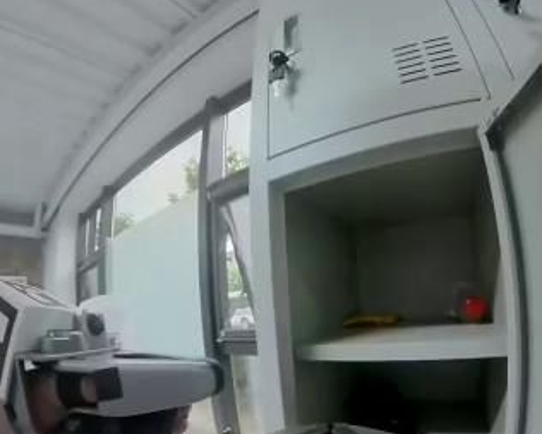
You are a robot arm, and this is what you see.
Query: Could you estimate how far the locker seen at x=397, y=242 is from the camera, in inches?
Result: 23.5 in.
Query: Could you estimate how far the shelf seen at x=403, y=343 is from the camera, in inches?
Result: 9.3 in.
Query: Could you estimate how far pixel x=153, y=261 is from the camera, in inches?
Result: 77.3 in.
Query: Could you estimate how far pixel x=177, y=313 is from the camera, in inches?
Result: 64.3 in.
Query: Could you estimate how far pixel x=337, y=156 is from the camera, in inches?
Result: 11.8 in.
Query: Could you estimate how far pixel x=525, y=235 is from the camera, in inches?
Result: 6.0 in.
